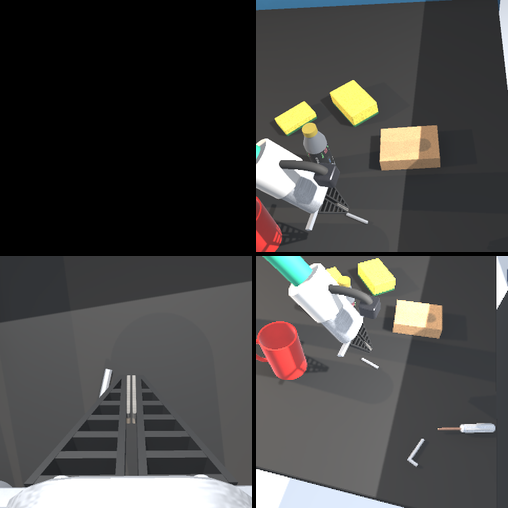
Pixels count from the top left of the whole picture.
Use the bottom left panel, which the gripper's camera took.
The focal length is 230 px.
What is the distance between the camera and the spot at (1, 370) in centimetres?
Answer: 25.2 centimetres
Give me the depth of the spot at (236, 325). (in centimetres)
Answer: 21.6 centimetres
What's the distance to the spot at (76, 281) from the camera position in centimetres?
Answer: 23.8 centimetres
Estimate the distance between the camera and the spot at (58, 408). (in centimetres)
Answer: 24.4 centimetres
